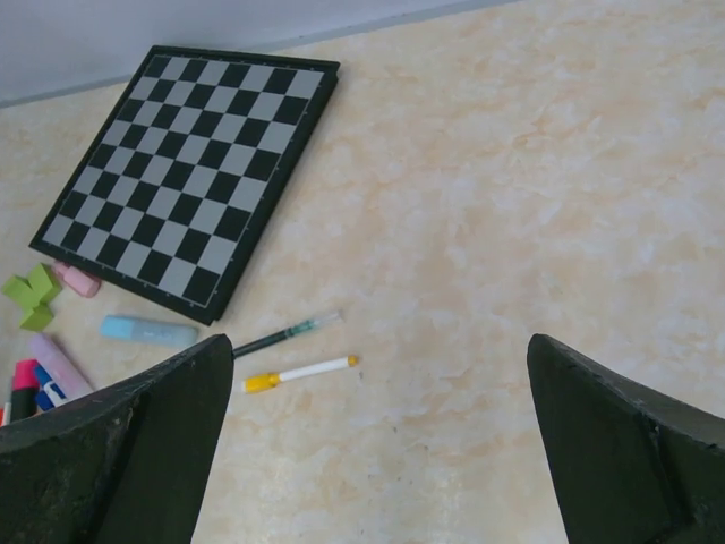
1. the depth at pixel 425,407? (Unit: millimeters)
398 millimeters
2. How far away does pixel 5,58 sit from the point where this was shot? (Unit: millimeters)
748 millimeters
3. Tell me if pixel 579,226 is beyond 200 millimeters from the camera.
Yes
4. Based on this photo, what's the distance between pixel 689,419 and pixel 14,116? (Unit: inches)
38.5 inches
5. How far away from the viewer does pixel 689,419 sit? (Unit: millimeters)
81 millimeters
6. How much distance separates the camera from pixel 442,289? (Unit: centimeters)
42.8 centimeters
